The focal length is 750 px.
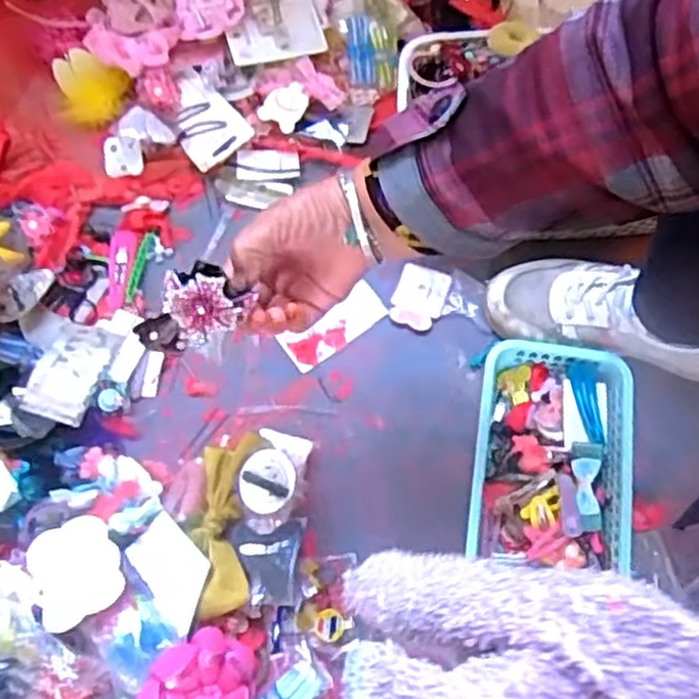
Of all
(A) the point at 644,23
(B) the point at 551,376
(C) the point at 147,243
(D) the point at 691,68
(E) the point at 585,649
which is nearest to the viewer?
(E) the point at 585,649

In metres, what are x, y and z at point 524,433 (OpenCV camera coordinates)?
(0.157, 0.073, 0.667)

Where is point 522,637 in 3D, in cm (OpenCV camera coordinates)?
(3.5, 5.8, 15.5)

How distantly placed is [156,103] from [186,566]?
0.464 metres

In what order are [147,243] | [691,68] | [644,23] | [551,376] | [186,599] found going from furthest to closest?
[147,243]
[551,376]
[186,599]
[644,23]
[691,68]

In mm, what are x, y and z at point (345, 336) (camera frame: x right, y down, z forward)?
(-2, -14, 726)

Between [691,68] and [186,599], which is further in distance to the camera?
[186,599]

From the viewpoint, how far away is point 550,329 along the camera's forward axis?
2.225 ft

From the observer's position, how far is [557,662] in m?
0.147

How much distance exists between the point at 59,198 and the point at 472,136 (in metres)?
0.509

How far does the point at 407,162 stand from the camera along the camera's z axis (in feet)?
1.412

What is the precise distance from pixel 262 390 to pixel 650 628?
58.4cm

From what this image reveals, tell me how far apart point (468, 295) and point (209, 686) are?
1.306 ft

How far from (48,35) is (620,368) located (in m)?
0.684

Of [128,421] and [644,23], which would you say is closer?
[644,23]

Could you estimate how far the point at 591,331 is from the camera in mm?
657

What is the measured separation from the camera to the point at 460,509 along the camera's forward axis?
674mm

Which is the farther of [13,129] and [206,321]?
[13,129]

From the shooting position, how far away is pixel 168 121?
2.597 ft

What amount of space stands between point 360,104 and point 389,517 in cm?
43.9

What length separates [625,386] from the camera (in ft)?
2.156

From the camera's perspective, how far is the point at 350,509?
0.671 metres

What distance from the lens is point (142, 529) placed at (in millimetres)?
647
